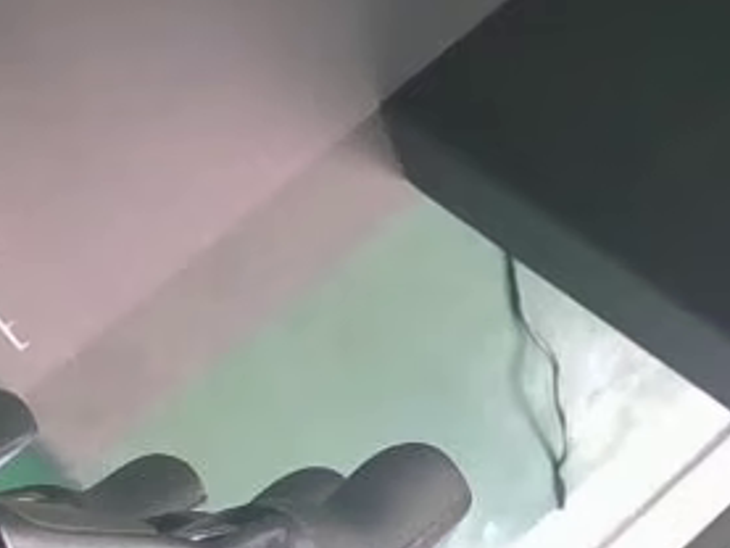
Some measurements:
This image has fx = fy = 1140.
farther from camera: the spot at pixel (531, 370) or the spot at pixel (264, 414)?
The spot at pixel (531, 370), by depth.
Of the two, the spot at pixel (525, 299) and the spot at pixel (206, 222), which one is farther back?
The spot at pixel (525, 299) is further.
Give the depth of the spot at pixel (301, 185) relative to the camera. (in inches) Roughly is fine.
13in or so.
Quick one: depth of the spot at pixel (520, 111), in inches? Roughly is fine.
Looks like 12in.
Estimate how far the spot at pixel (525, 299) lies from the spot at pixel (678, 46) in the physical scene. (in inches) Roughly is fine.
The distance is about 8in.
